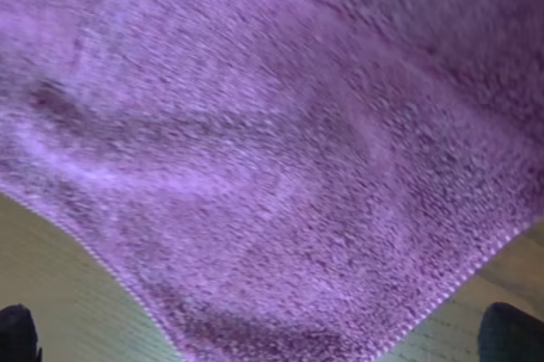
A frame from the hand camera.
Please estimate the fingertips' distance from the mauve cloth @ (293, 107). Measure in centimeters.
9.0 cm

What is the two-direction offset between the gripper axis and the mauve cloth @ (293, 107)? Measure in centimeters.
1.5 cm right, 2.6 cm up

